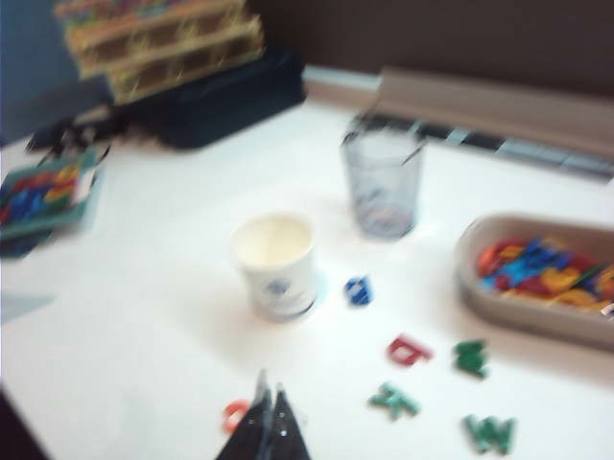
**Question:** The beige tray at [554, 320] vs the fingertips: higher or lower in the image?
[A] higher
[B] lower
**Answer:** [A]

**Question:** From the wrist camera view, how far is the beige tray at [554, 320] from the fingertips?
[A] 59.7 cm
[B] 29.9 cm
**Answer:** [B]

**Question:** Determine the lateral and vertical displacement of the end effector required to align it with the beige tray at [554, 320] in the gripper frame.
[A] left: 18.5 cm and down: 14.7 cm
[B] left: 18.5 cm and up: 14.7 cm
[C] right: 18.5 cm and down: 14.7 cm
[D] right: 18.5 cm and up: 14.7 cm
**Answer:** [C]

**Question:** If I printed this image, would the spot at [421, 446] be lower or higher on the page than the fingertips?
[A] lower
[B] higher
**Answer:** [A]

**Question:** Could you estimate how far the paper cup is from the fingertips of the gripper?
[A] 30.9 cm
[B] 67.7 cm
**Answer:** [A]

